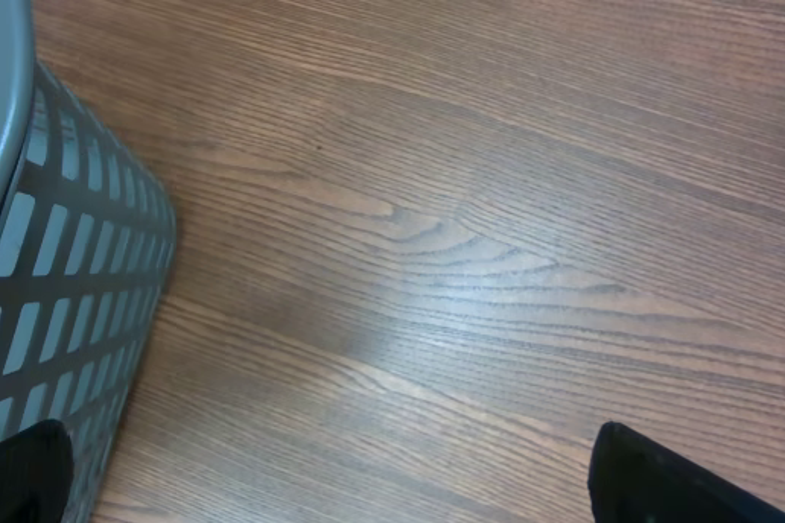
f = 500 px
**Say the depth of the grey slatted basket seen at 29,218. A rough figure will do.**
Somewhere near 16 cm.

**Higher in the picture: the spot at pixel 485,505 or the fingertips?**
In the picture, the fingertips appear higher than the spot at pixel 485,505.

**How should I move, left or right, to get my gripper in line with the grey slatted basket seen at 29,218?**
Left, that's it.

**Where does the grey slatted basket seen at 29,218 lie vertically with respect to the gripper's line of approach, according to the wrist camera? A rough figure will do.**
I'd say 2 cm up.

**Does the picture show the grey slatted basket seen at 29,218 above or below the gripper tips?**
In the picture, the grey slatted basket seen at 29,218 is above the gripper tips.

